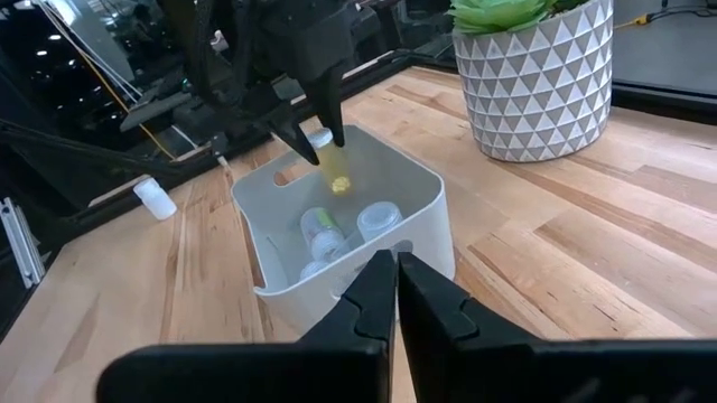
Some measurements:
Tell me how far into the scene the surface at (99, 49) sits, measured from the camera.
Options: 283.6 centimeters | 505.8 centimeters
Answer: 283.6 centimeters
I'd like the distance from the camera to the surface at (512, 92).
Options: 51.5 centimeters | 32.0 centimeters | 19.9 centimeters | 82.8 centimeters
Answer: 32.0 centimeters
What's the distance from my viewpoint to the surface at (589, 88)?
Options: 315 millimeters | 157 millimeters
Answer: 315 millimeters
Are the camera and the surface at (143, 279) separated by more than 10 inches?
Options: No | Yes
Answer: Yes
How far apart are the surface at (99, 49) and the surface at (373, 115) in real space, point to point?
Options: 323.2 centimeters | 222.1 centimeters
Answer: 323.2 centimeters
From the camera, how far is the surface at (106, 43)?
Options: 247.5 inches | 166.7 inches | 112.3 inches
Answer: 112.3 inches
